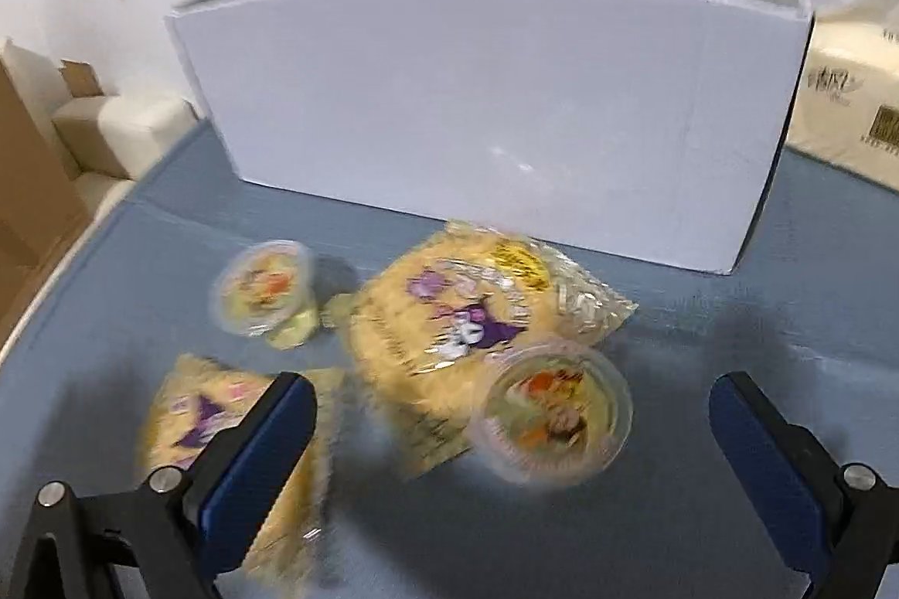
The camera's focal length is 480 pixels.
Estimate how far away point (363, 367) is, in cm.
16.2
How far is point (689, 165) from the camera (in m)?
0.158
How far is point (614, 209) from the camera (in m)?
0.186
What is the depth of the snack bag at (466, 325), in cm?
18.4
